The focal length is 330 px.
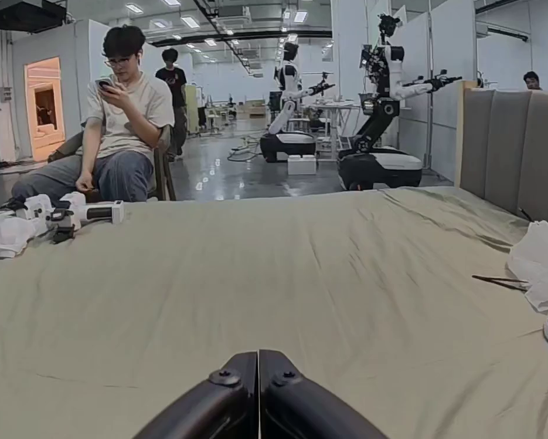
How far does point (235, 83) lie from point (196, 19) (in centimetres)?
204.8

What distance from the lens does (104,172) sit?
4.167 ft

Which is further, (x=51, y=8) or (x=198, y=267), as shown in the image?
(x=51, y=8)

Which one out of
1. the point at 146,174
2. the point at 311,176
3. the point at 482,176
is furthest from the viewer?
the point at 311,176

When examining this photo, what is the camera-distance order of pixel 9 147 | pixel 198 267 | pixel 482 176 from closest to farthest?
1. pixel 198 267
2. pixel 482 176
3. pixel 9 147

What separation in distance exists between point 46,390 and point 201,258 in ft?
1.32

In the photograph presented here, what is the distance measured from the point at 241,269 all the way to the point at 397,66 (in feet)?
7.68

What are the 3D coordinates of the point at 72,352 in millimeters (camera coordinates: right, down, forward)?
(-278, 186, 384)

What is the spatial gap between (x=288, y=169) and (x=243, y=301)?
3.19m

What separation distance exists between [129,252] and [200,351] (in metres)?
0.38

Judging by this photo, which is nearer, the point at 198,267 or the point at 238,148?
the point at 198,267

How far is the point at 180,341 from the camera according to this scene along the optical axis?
426 millimetres

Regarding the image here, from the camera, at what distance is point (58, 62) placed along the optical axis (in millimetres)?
5829

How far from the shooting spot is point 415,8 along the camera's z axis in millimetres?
6203

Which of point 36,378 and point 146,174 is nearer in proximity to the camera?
point 36,378

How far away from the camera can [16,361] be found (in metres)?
0.35

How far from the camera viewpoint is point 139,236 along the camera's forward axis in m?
0.79

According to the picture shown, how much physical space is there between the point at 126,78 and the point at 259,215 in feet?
3.86

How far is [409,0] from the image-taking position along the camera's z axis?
612.3 centimetres

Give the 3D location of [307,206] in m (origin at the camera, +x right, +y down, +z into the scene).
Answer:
(0.098, -0.037, 0.972)

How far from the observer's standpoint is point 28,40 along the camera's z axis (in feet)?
17.99

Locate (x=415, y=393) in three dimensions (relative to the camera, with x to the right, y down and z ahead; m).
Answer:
(0.160, 0.196, 0.322)

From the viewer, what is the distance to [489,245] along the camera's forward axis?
641mm
